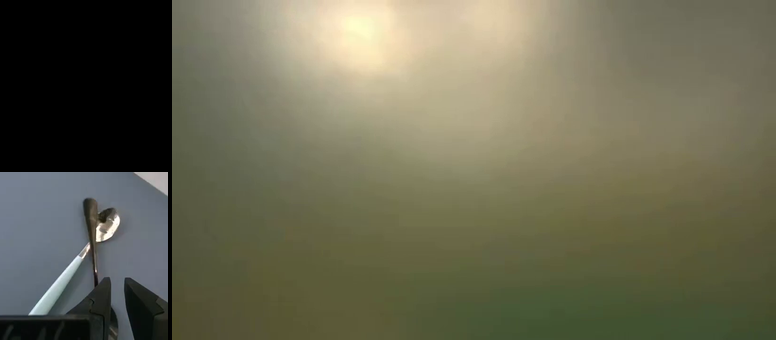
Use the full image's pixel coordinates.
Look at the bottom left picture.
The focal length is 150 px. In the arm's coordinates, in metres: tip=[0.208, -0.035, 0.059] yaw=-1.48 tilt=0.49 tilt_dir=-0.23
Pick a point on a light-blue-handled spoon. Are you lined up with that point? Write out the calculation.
Light-blue-handled spoon: pixel (63, 284)
Spot straight below the gripper: (103, 280)
Offset right in the image ≈ -0.045 m
Offset up in the image ≈ -0.003 m
Image right, in the arm's axes = (cos(yaw), sin(yaw)) = (cos(-1.48), sin(-1.48)) = (0.091, -0.996)
Image up, in the arm's axes = (-sin(yaw), cos(yaw)) = (0.996, 0.091)
Move = offset right × image right + offset up × image up = -0.045 × (0.091, -0.996) + (-0.003) × (0.996, 0.091) = (-0.007, 0.045) m
Target = tip + move = (0.208, -0.035) + (-0.007, 0.045) = (0.201, 0.010) m
Distance to move = √((-0.007)² + 0.045²) = 0.046 m
Lined up (within 0.02 m)? 0.046 ≥ 0.02, so no
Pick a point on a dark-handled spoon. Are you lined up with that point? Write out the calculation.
Dark-handled spoon: pixel (92, 242)
Spot straight below the gripper: (103, 280)
Offset right in the image ≈ -0.013 m
Offset up in the image ≈ 0.045 m
Image right, in the arm's axes = (cos(yaw), sin(yaw)) = (cos(-1.48), sin(-1.48)) = (0.091, -0.996)
Image up, in the arm's axes = (-sin(yaw), cos(yaw)) = (0.996, 0.091)
Move = offset right × image right + offset up × image up = -0.013 × (0.091, -0.996) + 0.045 × (0.996, 0.091) = (0.044, 0.017) m
Target = tip + move = (0.208, -0.035) + (0.044, 0.017) = (0.252, -0.018) m
Distance to move = √(0.044² + 0.017²) = 0.047 m
Lined up (within 0.02 m)? 0.047 ≥ 0.02, so no
